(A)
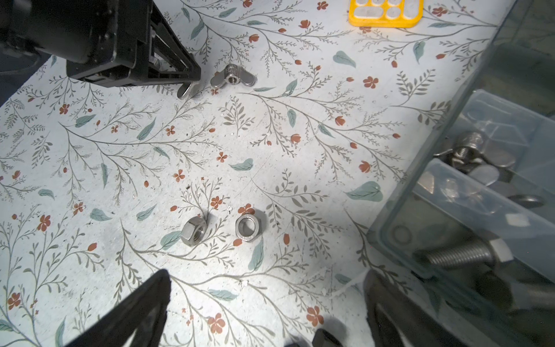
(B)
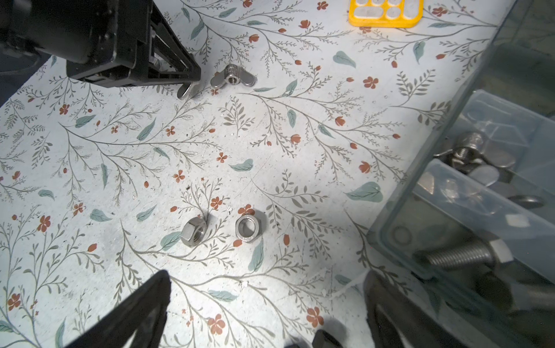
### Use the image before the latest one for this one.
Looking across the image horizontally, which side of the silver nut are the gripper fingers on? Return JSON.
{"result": "right"}

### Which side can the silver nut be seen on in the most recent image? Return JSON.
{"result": "left"}

